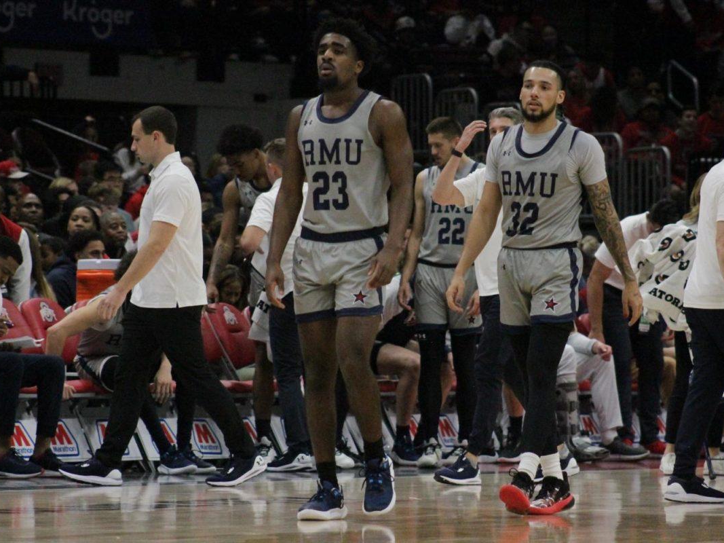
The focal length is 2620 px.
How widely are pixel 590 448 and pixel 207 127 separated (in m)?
17.9

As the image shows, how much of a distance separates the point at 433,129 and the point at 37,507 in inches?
190

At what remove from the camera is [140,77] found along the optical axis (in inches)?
1371

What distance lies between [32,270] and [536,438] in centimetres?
707

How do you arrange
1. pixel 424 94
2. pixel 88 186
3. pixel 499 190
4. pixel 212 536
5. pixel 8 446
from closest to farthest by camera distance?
pixel 212 536 → pixel 499 190 → pixel 8 446 → pixel 88 186 → pixel 424 94

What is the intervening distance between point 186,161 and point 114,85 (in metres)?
9.11

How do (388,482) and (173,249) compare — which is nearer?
(388,482)

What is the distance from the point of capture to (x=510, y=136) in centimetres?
1232

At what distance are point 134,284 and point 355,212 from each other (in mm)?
2522

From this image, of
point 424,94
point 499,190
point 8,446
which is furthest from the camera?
point 424,94

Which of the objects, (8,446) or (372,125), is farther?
(8,446)

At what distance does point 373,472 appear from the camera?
11.4 meters

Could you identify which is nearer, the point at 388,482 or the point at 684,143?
the point at 388,482

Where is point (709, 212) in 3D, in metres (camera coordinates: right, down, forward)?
(1.73, -0.30, 13.01)

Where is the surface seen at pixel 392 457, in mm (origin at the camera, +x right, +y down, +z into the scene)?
(206, 1256, 17655)

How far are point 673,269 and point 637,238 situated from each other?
7.27ft

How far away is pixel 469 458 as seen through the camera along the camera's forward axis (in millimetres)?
14895

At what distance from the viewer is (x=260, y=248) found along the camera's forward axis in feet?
53.5

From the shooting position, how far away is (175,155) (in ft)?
46.7

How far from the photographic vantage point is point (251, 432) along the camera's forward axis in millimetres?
17911

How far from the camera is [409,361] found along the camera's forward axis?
59.0 ft

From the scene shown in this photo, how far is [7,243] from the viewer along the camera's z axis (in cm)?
1558

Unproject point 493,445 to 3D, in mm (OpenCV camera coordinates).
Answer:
(939, 1242, 18667)
